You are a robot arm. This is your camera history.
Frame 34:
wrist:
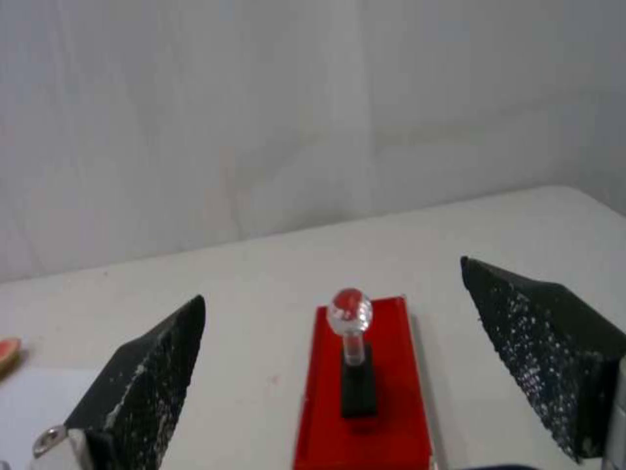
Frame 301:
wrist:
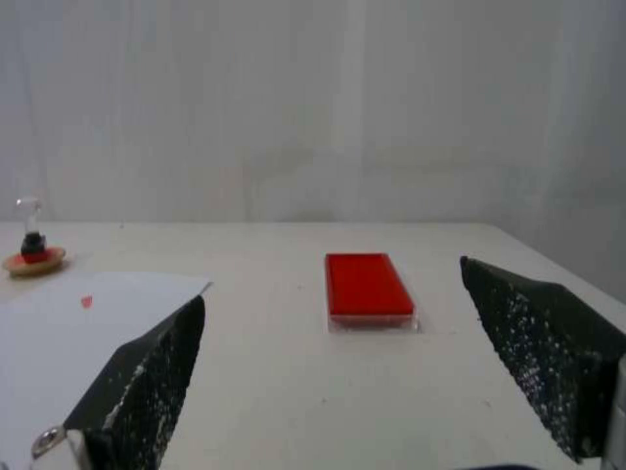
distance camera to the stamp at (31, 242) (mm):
425
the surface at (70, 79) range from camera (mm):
576
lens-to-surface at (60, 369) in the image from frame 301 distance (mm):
259
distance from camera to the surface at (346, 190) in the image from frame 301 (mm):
624
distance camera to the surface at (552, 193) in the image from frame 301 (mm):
618
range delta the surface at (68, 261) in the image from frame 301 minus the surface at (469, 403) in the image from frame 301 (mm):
219
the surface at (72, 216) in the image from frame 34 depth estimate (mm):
544
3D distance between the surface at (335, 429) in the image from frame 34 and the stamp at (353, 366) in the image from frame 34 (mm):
35
